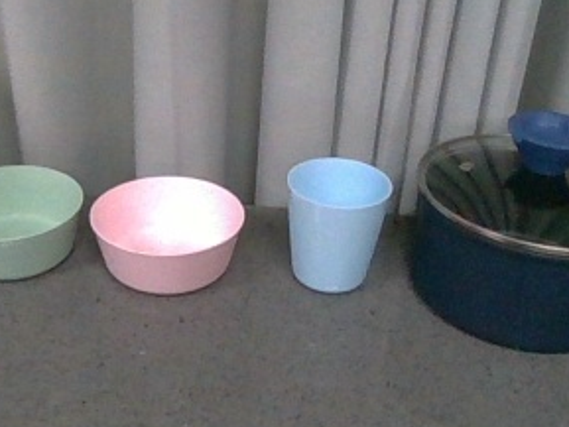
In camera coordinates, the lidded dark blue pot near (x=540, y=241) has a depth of 50.7 centimetres.
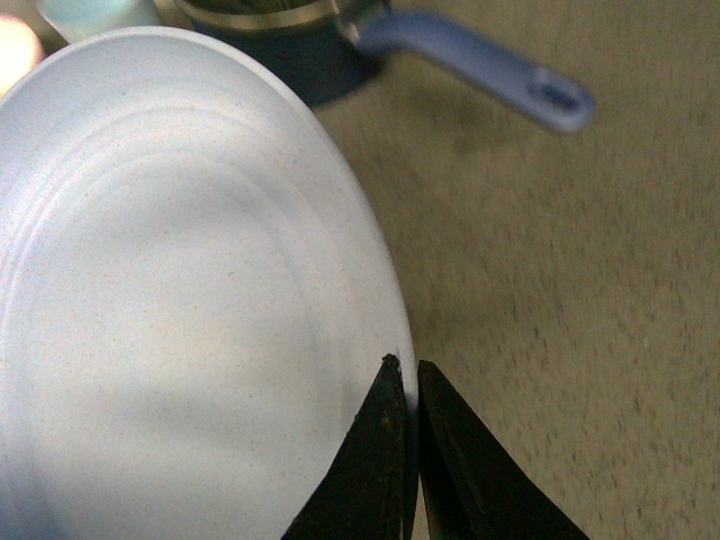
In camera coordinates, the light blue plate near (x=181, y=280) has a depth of 14.2 centimetres.
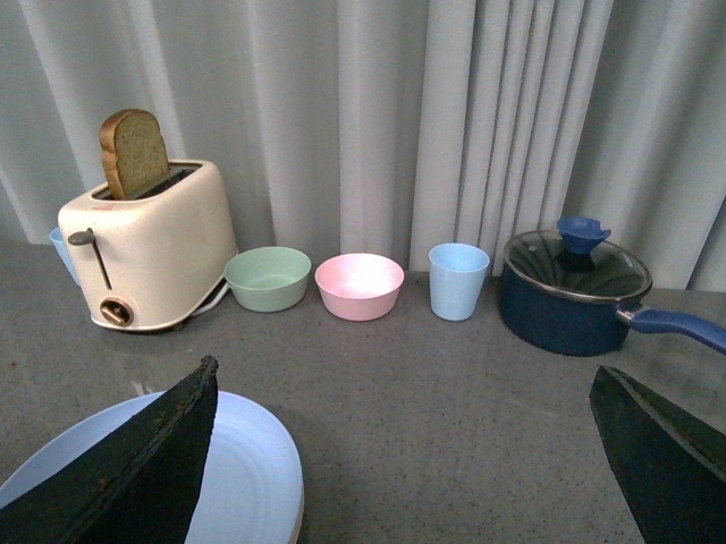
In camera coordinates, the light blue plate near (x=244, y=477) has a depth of 36.7 centimetres.
